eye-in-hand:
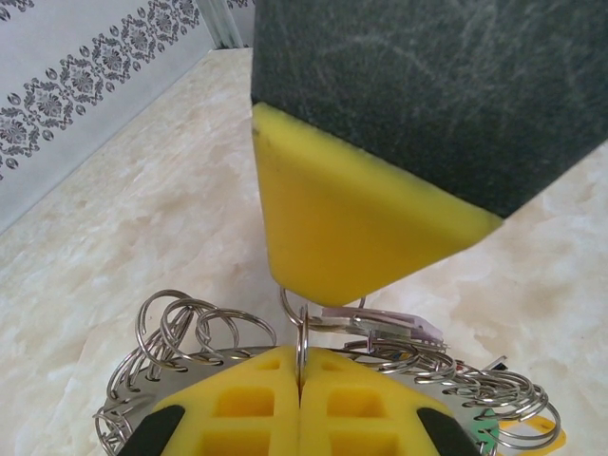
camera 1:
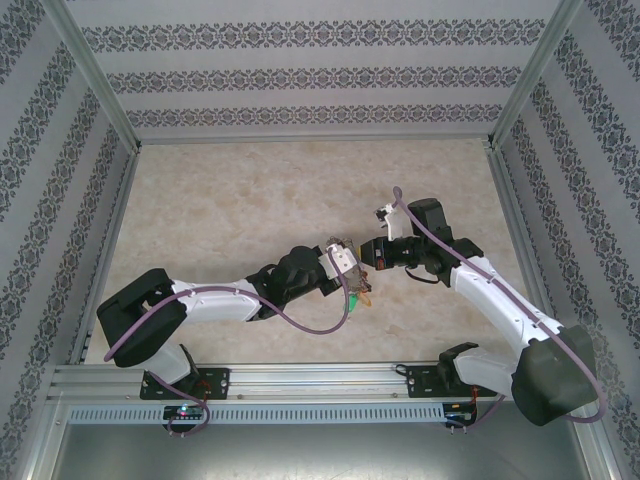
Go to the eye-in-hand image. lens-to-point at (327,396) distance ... 70 mm.
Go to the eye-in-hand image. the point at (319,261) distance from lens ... 65 mm.
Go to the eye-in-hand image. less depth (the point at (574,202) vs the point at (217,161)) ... The point at (574,202).
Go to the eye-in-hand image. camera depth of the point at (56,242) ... 407 mm.
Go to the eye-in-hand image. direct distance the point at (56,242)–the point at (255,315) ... 276 mm.
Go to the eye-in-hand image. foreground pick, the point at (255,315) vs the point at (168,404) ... The point at (168,404).
